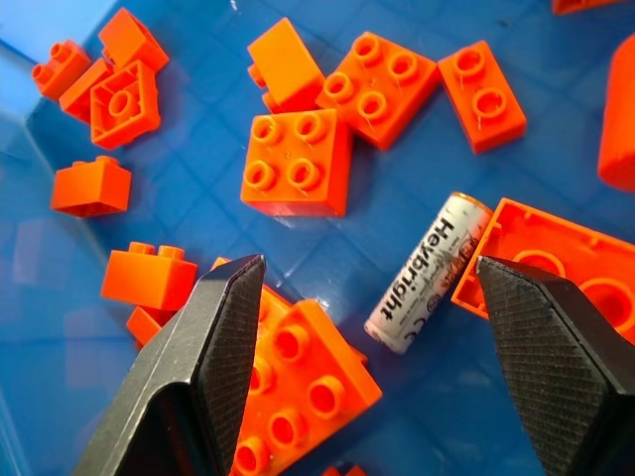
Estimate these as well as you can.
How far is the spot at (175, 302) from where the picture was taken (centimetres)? Approximately 15.0 centimetres.
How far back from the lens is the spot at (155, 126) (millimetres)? Approximately 190 millimetres.
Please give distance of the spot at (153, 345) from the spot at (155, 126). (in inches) Approximately 6.0 inches.
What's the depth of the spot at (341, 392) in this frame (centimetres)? Approximately 10.3 centimetres.
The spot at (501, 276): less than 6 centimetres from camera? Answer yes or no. No.
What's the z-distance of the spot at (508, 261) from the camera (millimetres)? Approximately 92 millimetres.
